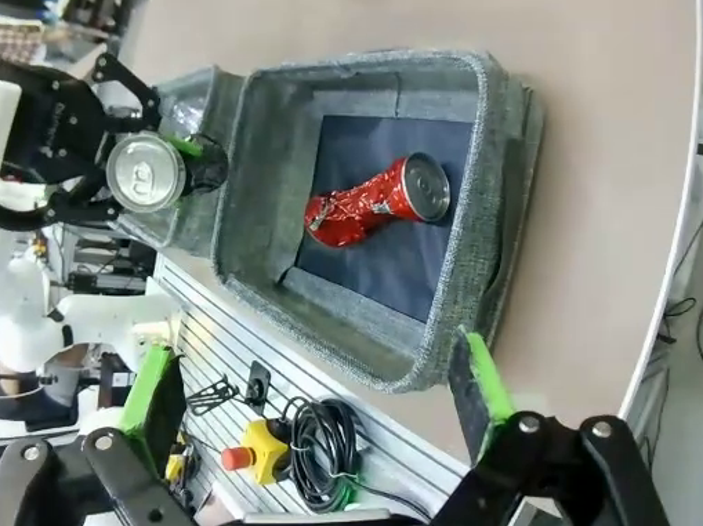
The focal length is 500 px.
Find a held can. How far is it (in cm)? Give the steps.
Position in the image: (144, 171)
Endpoints: (167, 140), (167, 207)
Size in the image = 207 - 140 = 67 px
True size ≈ 4.7 cm
Distance = focal length × true size / size in the image = 500 × 4.7 / 67 = 35.1 cm
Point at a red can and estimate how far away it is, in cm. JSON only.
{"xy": [377, 202], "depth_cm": 37.7}
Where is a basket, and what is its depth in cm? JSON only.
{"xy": [466, 263], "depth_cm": 29.2}
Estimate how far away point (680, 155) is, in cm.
24.0
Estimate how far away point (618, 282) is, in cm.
26.8
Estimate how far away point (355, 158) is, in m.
0.469
